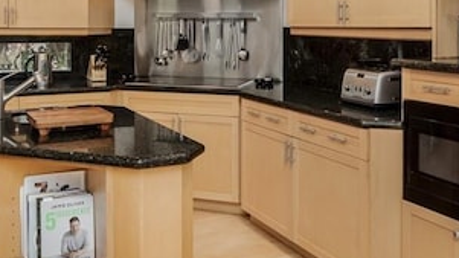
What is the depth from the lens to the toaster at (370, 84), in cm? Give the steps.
Opposite edges: (341, 86), (400, 89)
Actual size across the view ≈ 30.8 cm
Size in the image = sqrt((400 - 341)^2 + (89 - 86)^2) = 59 px
Focal length ≈ 570 px
Depth = focal length * actual size / size in the image = 570 * 30.8 / 59 = 297.6 cm
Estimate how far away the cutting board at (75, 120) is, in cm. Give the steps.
Opposite edges: (30, 123), (114, 116)
Actual size across the view ≈ 33.8 cm
Size in the image = sqrt((114 - 30)^2 + (123 - 116)^2) = 84 px
Depth = focal length * actual size / size in the image = 570 * 33.8 / 84 = 229.4 cm
